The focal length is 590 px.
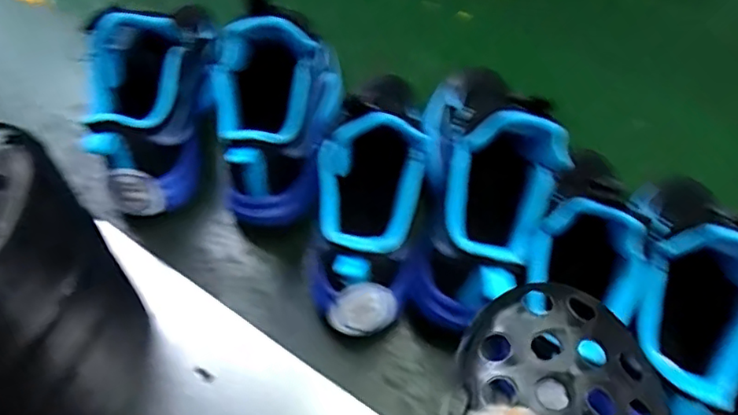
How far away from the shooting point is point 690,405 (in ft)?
1.169

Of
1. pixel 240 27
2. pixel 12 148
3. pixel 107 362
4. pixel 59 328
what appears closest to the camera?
pixel 12 148

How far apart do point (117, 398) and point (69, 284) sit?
116 mm

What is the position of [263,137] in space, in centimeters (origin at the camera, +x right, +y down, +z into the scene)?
(-8.2, -5.5, 46.1)

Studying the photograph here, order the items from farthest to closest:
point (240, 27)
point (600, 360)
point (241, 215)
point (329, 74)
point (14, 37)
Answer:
point (14, 37) → point (329, 74) → point (241, 215) → point (240, 27) → point (600, 360)

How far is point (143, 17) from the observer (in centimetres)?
48.2

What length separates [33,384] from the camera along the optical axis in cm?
34.7

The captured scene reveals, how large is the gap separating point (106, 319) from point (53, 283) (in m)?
0.062

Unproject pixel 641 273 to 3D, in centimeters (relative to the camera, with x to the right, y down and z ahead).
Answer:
(18.6, 4.5, 40.0)

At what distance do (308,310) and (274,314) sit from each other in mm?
30

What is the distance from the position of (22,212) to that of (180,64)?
25.2cm

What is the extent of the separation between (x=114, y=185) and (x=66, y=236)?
0.168 m

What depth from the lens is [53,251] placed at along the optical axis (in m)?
0.328

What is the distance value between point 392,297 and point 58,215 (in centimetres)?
23.0

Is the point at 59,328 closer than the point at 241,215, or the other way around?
the point at 59,328

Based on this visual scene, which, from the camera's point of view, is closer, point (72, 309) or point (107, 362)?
point (72, 309)

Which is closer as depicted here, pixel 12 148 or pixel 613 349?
pixel 613 349

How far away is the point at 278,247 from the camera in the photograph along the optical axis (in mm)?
524

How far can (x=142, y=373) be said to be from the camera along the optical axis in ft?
1.433

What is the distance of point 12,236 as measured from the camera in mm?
299

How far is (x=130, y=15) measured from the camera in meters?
0.475

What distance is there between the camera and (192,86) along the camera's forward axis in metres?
0.533

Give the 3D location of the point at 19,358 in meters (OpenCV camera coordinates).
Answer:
(-0.198, 0.086, 0.333)
